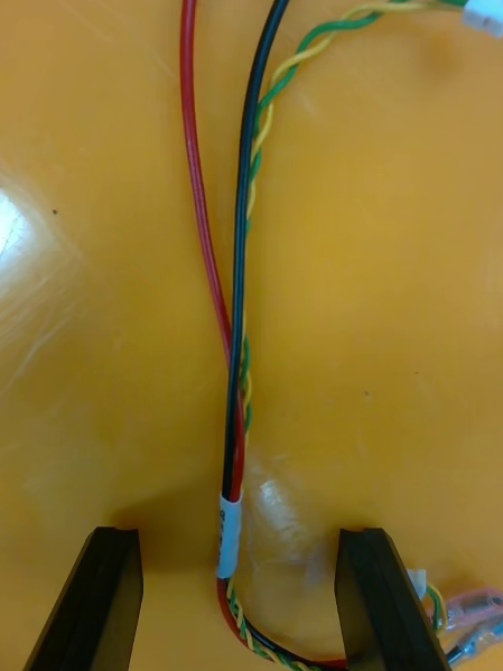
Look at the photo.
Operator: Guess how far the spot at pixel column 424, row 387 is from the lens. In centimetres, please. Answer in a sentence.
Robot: From the viewpoint of this photo, the spot at pixel column 424, row 387 is 8.6 centimetres away.
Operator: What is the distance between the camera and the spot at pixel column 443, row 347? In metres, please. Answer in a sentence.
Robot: The spot at pixel column 443, row 347 lies at roughly 0.083 metres from the camera.
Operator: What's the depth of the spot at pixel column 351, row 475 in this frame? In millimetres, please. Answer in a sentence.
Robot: Seen from the camera, the spot at pixel column 351, row 475 lies at a depth of 95 millimetres.
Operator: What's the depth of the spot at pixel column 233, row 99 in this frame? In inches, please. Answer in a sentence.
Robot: From the lens, the spot at pixel column 233, row 99 is about 2.6 inches away.
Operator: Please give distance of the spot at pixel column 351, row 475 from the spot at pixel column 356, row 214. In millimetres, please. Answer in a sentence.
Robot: The straight-line distance between the spot at pixel column 351, row 475 and the spot at pixel column 356, row 214 is 54 millimetres.
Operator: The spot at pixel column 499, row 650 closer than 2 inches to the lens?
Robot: no
